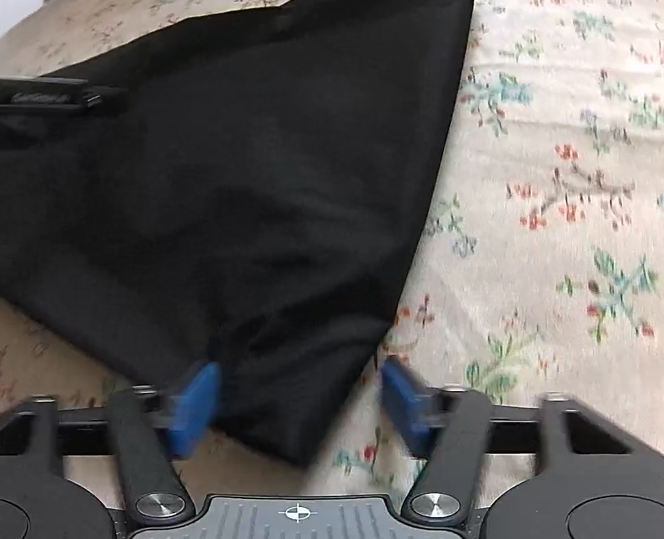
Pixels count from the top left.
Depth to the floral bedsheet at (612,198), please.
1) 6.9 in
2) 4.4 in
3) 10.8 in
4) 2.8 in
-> 1) 6.9 in
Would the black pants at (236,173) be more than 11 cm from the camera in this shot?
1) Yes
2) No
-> 1) Yes
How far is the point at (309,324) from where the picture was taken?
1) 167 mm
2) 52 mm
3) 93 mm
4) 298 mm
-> 1) 167 mm
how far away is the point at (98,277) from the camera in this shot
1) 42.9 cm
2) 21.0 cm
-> 2) 21.0 cm
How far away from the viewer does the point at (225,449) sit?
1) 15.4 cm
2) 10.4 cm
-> 1) 15.4 cm
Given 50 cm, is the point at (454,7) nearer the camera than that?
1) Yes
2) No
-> 1) Yes
